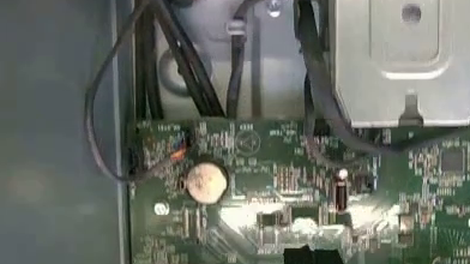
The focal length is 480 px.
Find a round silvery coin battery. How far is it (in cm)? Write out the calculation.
Location: (204, 178)
Endpoints: (196, 201), (216, 163)
Size in the image = √((216 − 196)² + (201 − 163)²) = 43 px
True size ≈ 2.2 cm
Distance = focal length × true size ÷ size in the image = 480 × 2.2 ÷ 43 = 24.6 cm
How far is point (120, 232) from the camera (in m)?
0.23
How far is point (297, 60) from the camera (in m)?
0.25
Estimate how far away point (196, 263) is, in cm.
24.3
